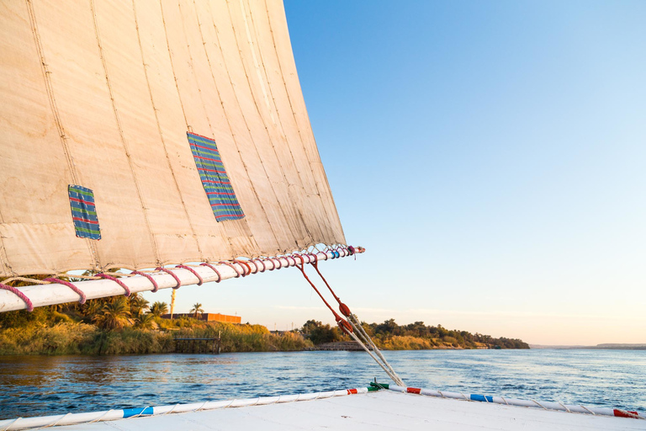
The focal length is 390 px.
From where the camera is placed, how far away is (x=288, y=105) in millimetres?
7164

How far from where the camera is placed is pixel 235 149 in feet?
16.4

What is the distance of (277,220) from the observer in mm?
5316

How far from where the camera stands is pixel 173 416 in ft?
13.0

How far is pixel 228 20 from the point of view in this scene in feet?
19.5

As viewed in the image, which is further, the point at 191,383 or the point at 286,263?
the point at 191,383

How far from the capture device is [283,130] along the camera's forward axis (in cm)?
662

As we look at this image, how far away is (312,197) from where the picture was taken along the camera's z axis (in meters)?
6.67

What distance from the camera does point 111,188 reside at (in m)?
3.10

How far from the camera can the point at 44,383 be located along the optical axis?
58.4ft

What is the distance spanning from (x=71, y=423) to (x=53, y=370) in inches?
997

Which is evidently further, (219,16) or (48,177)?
(219,16)

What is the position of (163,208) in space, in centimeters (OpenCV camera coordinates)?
(-143, -6, 349)

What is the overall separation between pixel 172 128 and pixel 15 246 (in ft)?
6.59

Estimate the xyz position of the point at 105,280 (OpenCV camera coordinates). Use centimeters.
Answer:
(-147, 44, 263)

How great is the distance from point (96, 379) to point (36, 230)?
22.3 meters

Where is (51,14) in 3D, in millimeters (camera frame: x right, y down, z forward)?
(-2108, -1559, 3016)

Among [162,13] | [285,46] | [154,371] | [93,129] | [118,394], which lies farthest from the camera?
[154,371]

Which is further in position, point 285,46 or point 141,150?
point 285,46

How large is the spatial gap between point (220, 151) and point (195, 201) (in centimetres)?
96

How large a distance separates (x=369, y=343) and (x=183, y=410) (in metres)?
3.74

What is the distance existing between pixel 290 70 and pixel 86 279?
6.04 metres

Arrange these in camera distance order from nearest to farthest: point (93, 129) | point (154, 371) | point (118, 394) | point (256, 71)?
point (93, 129) < point (256, 71) < point (118, 394) < point (154, 371)
